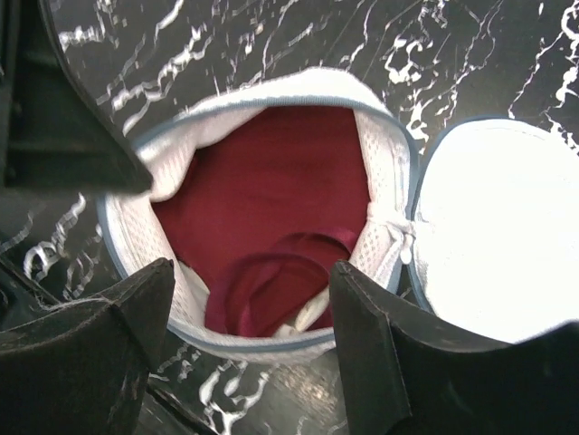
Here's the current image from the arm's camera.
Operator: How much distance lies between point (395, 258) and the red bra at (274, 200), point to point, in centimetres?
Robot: 7.7 cm
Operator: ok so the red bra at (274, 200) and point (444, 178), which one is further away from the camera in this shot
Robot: point (444, 178)
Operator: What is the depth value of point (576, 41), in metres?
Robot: 0.307 m
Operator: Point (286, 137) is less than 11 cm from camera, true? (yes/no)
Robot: no
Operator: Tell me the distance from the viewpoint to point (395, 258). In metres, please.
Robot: 0.206 m
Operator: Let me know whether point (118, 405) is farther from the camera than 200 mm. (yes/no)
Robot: no
